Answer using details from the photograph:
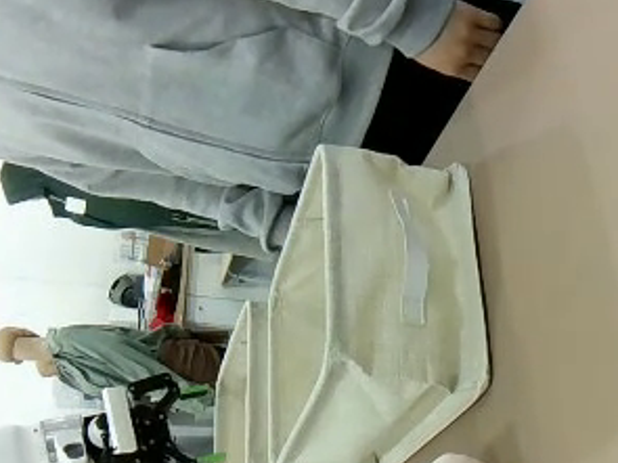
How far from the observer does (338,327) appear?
0.541 m

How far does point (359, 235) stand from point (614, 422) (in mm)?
257

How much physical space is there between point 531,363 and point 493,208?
14.5 cm

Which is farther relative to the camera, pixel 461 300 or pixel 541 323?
pixel 461 300

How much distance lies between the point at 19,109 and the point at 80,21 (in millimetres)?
146

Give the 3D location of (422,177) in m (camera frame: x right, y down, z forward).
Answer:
(0.096, -0.048, 0.650)

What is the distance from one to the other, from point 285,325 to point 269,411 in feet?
0.339

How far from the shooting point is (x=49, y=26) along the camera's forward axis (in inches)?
28.55

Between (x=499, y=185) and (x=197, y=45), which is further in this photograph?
(x=197, y=45)

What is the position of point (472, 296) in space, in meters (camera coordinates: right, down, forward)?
(0.127, 0.050, 0.583)

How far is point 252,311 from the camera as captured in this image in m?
0.941

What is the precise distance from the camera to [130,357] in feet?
8.751

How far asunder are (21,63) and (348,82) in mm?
356

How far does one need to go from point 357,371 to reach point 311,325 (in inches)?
12.55

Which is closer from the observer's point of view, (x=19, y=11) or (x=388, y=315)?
(x=388, y=315)

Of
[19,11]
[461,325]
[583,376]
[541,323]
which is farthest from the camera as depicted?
[19,11]

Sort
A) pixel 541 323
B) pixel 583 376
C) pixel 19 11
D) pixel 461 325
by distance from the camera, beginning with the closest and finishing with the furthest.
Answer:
pixel 583 376 < pixel 541 323 < pixel 461 325 < pixel 19 11

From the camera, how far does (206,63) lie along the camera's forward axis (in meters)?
0.772

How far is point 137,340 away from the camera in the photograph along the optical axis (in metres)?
2.728

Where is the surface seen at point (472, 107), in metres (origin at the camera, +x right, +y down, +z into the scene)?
(0.146, -0.115, 0.676)

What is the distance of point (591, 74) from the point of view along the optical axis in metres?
0.483

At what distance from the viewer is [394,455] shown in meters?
0.706

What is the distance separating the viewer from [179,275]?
471.1 cm
